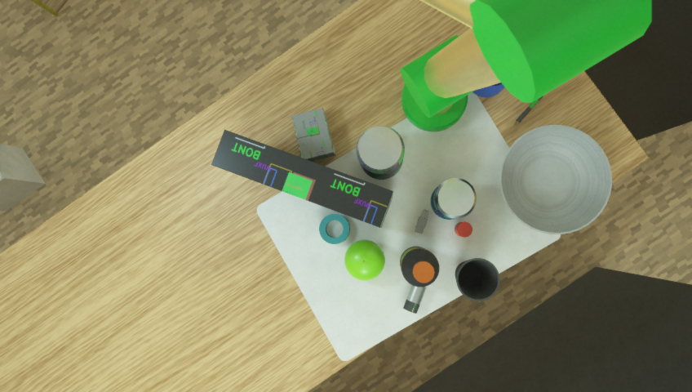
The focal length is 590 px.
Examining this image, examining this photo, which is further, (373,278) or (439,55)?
(373,278)

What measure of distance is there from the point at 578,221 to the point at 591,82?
10.12 inches

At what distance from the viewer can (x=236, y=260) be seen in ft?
3.602

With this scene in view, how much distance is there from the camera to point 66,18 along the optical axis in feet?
6.656

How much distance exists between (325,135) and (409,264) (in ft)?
0.944

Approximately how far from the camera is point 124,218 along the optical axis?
1118mm

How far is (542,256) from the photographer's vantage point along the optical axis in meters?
1.871

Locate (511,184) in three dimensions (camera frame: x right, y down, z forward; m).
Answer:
(0.293, -0.020, 1.048)

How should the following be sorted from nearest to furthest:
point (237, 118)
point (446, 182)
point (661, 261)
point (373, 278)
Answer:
point (446, 182), point (373, 278), point (237, 118), point (661, 261)

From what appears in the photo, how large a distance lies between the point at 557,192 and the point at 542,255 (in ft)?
2.859

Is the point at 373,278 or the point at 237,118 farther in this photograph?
the point at 237,118

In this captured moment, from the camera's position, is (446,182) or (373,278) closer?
(446,182)

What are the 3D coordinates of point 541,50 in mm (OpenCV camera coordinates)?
(136, -101, 411)

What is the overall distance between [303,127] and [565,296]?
110.9 cm

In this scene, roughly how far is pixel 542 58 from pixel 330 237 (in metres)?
0.695

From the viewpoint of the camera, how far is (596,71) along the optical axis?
56.54 inches

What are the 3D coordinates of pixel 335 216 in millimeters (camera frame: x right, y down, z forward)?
(-18, 36, 1068)

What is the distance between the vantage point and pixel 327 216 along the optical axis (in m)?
1.069

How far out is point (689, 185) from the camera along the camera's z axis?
1850 mm

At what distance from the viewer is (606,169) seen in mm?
1007

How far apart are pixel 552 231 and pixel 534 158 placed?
0.139 m

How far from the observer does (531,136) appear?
1.030m

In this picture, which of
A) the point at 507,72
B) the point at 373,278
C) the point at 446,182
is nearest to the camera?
the point at 507,72
